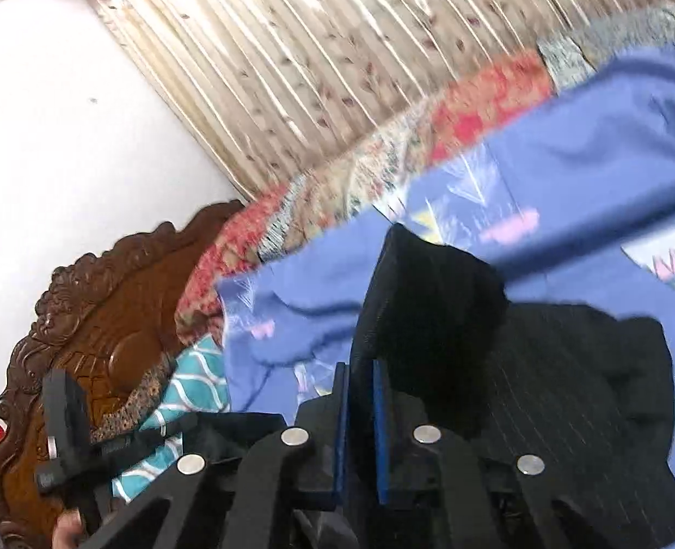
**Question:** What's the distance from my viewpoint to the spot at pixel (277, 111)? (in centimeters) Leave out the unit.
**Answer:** 133

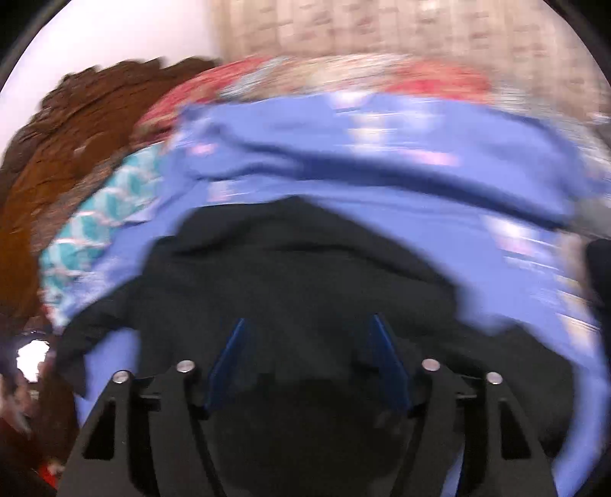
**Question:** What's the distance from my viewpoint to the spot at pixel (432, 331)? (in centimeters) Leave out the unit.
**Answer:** 20

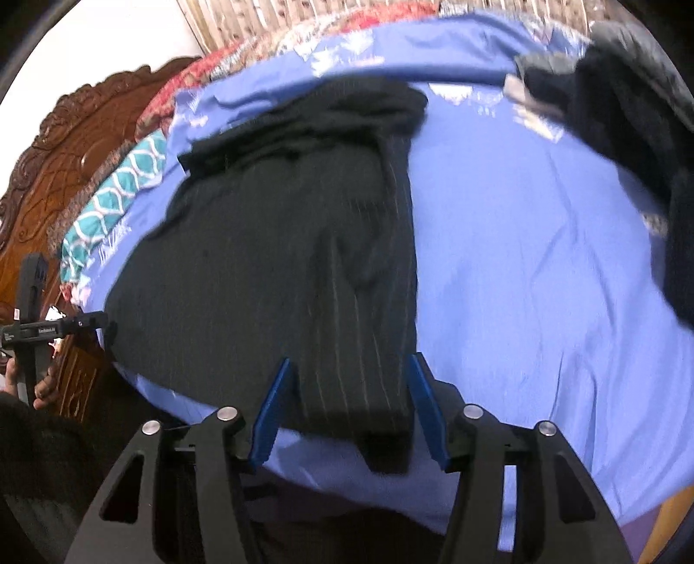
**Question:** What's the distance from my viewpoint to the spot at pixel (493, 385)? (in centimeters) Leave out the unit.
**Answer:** 15

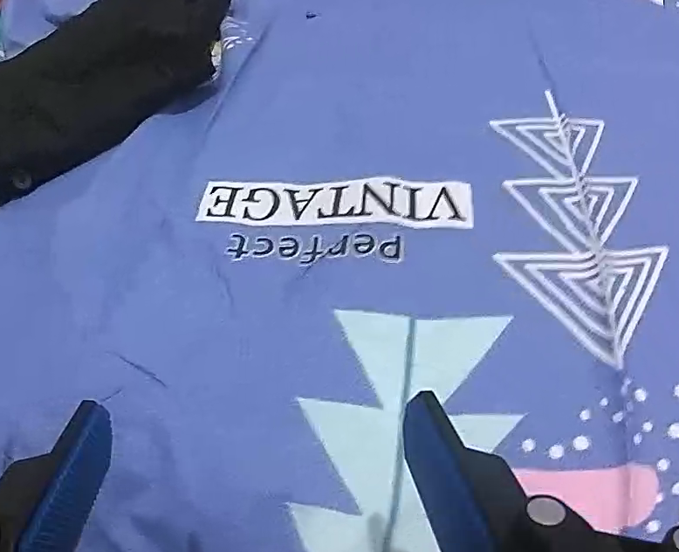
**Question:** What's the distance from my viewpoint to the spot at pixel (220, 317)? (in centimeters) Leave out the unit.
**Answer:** 29

